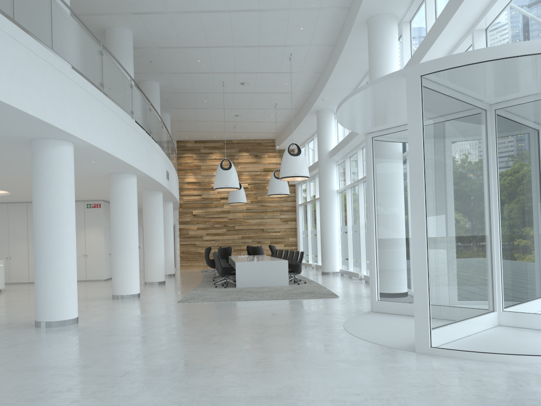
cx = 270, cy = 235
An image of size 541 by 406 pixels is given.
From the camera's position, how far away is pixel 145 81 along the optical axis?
15.4 m

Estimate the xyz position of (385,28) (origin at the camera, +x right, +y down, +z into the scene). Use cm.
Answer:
(250, -447, 1013)

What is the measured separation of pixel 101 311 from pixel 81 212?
966 cm

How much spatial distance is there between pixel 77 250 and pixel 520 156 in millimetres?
16511

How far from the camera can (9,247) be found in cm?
1768

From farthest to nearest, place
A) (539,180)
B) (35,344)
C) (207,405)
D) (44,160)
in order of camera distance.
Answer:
(44,160) → (35,344) → (539,180) → (207,405)

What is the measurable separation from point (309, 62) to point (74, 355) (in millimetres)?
11508

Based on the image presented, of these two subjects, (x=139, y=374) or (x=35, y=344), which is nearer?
(x=139, y=374)

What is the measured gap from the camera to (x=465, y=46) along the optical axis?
23.9 ft

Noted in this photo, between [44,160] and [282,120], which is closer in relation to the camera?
[44,160]

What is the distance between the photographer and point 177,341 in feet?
20.4

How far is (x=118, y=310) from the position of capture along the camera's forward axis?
30.9 feet

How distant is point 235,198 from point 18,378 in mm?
16895

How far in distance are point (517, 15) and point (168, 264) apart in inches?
617

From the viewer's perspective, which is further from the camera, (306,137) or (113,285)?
(306,137)

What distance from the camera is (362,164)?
1514 centimetres

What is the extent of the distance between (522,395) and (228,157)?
21861 mm

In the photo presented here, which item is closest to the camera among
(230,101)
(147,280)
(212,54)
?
(212,54)

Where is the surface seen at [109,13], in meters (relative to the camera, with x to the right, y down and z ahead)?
(-3.73, -5.15, 10.87)

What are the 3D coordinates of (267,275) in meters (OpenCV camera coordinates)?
(-0.10, 1.13, 13.32)

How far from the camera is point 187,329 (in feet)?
23.3

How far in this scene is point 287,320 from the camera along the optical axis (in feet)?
25.1

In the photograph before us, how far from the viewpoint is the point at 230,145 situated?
24.6 m
